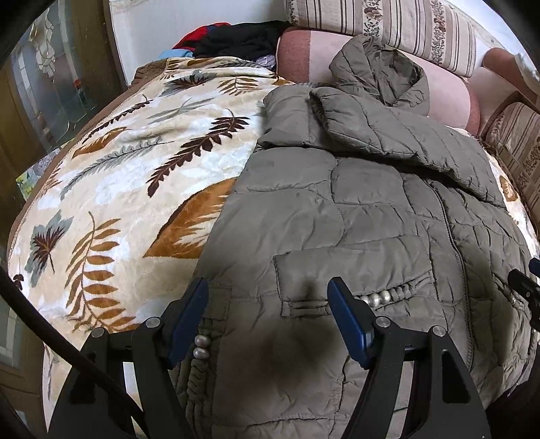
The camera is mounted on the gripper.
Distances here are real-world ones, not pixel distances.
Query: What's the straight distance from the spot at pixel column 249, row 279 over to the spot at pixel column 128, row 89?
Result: 80.1 centimeters.
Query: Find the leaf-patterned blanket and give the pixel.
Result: column 128, row 188
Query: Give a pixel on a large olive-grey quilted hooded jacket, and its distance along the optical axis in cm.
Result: column 354, row 209, 18.6 centimeters
